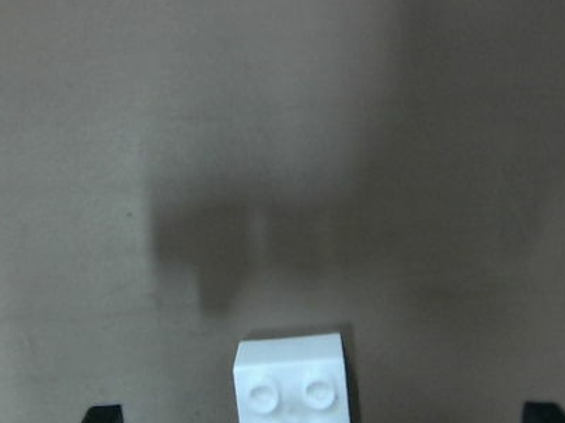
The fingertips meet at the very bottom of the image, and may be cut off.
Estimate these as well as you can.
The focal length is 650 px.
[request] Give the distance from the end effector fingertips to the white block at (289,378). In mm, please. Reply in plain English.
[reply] Straight-line range from the fingertips to the white block at (289,378): 24 millimeters.
